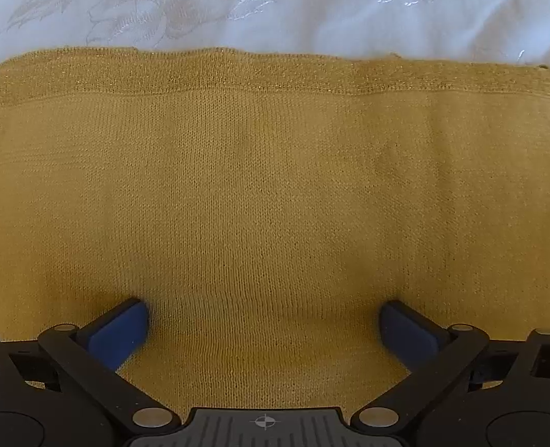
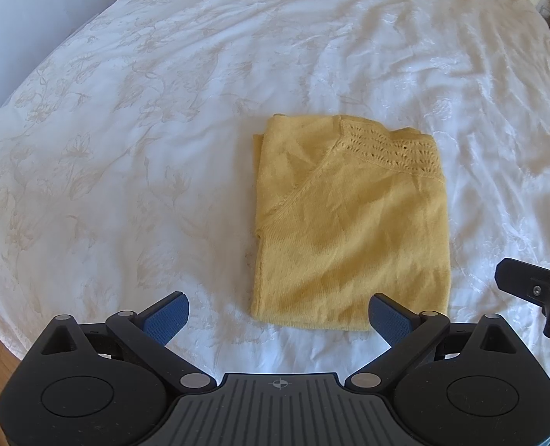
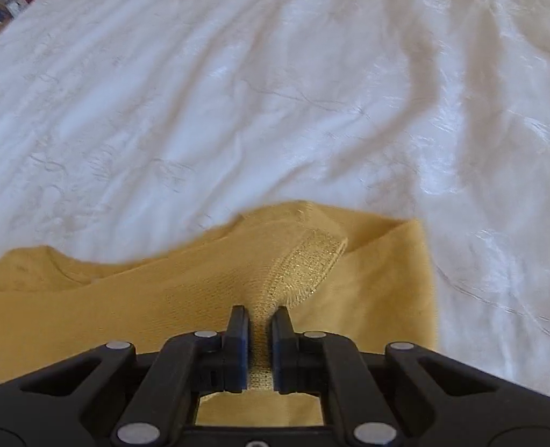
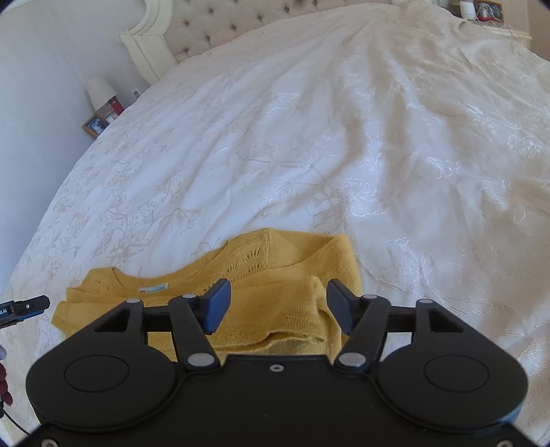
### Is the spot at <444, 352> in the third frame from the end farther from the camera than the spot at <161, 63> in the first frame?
No.

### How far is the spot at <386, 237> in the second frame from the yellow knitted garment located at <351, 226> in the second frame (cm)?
3.6 cm.

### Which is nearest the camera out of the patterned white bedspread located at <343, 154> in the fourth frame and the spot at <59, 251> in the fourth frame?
The patterned white bedspread located at <343, 154> in the fourth frame.

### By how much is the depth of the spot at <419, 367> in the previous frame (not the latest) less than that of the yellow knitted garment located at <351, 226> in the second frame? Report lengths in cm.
18.0 cm.

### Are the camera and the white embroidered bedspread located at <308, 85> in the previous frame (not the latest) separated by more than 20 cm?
Yes.

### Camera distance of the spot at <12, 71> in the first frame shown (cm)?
13.8 cm.

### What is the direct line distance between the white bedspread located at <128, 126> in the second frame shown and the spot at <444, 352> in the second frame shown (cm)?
43.1 cm.

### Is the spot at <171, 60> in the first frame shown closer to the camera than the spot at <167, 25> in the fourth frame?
Yes.

